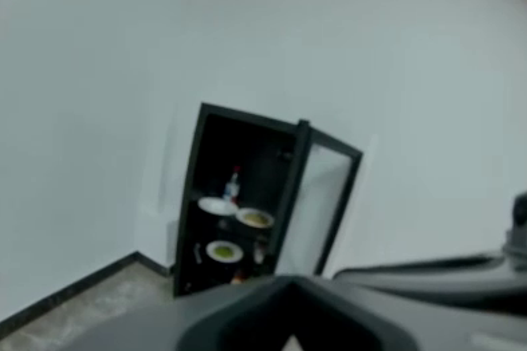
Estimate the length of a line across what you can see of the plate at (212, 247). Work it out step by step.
Real span ≈ 15.3 cm
Edges: (207, 247), (241, 256)
Span in pixels = √((241 - 207)² + (256 - 247)²) = 35 px
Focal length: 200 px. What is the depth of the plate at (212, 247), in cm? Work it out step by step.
Depth = focal length · real span / span in pixels = 200 · 15.3 / 35 = 87.4 cm
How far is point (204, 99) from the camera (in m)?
0.983
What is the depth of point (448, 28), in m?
0.756
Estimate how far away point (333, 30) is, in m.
0.863
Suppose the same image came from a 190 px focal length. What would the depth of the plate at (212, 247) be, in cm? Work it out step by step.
Depth = focal length · real span / span in pixels = 190 · 15.3 / 35 = 83.1 cm
